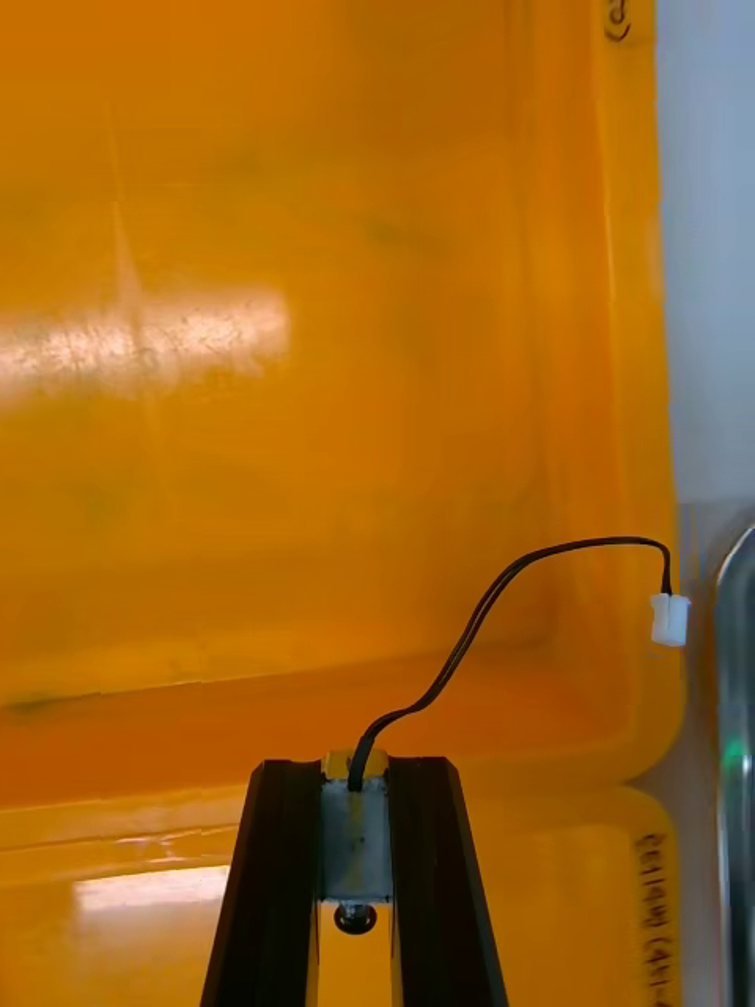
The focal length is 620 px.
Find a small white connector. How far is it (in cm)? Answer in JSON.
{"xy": [669, 623], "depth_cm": 18.6}
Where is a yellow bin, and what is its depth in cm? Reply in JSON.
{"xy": [274, 368], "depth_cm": 23.8}
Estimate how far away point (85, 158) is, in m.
0.225
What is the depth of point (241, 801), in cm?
19.9
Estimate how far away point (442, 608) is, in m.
0.255
